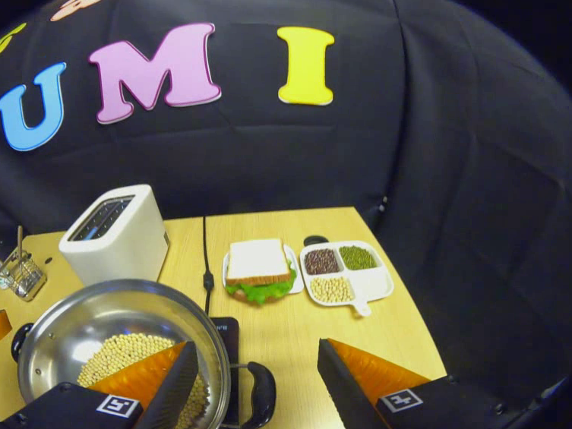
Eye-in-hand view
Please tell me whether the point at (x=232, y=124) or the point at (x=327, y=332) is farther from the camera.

the point at (x=232, y=124)

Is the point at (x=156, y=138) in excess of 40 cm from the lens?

yes

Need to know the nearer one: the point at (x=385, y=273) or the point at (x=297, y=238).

the point at (x=385, y=273)

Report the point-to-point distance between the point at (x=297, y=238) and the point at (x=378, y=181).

about 48.3 cm

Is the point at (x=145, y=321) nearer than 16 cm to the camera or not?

no

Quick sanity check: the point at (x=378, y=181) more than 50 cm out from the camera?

yes

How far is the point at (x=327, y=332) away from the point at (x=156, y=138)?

about 67.8 cm

